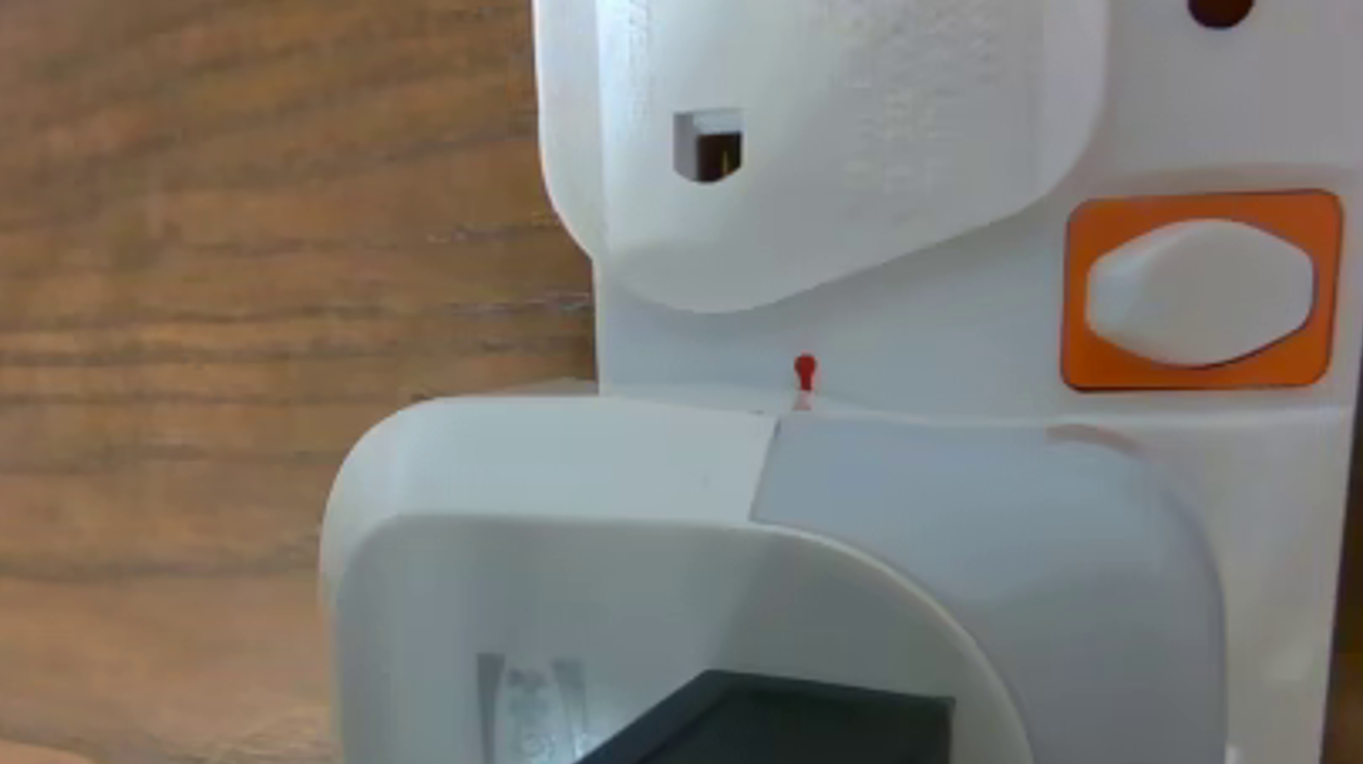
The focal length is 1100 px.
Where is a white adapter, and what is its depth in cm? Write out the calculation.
Location: (960, 159)
Endpoints: (414, 408), (1342, 500)
Apparent size = sqrt((1342 - 414)^2 + (500 - 408)^2) = 933 px
Physical size: about 7.6 cm
Distance from the camera = focal length * physical size / apparent size = 1100 * 7.6 / 933 = 9.0 cm
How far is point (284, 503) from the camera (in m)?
0.158
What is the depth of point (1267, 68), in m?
0.082
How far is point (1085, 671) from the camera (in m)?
0.065
